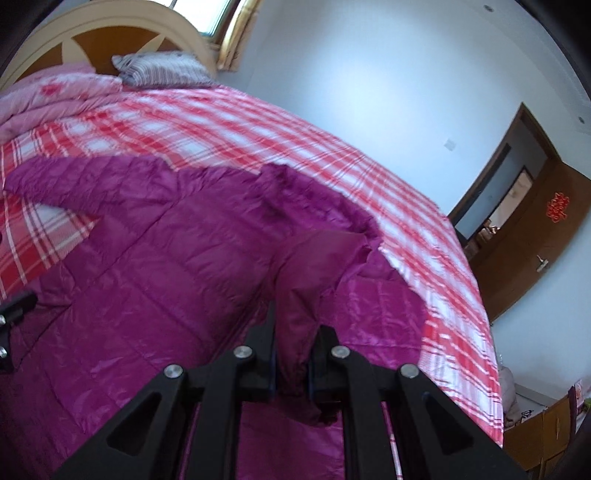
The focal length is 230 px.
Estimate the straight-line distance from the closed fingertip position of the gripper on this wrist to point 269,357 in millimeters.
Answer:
52

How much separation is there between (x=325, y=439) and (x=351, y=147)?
1.293 metres

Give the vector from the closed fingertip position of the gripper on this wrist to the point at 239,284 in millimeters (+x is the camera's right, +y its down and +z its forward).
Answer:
(-51, -3, 99)

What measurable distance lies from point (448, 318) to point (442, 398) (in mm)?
446

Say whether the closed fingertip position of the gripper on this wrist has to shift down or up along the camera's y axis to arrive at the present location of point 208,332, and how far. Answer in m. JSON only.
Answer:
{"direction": "down", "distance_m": 0.034}

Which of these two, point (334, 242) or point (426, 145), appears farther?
point (426, 145)

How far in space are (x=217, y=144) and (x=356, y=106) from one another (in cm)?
184.4

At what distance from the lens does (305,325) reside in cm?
8.9

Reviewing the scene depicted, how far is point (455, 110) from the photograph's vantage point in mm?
1353

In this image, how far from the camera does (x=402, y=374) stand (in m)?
0.063

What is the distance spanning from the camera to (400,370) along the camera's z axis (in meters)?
0.066

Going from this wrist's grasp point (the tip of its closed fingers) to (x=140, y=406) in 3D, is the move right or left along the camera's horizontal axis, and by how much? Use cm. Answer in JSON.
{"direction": "left", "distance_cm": 4.8}

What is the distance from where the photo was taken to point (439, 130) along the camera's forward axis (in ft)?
5.039

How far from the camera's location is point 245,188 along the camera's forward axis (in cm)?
34.9

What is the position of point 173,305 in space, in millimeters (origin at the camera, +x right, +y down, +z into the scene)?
(-105, 49, 183)

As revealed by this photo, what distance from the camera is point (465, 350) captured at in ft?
1.062

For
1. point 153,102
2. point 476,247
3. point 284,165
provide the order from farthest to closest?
point 476,247
point 153,102
point 284,165

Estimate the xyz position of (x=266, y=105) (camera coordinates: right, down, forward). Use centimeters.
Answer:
(-13.5, -90.9, 118.1)

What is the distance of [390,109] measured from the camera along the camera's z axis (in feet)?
5.350

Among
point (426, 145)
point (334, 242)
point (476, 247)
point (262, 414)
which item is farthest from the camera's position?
point (476, 247)

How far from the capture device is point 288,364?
8.0 centimetres

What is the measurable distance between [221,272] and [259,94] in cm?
243.1

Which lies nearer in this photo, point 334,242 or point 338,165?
point 334,242

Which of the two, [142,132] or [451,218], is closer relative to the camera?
[142,132]

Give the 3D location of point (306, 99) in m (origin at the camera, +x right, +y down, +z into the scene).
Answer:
(0.173, -1.497, 1.850)

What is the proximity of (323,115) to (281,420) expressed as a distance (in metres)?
2.303

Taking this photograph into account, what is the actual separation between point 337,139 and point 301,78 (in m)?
1.218
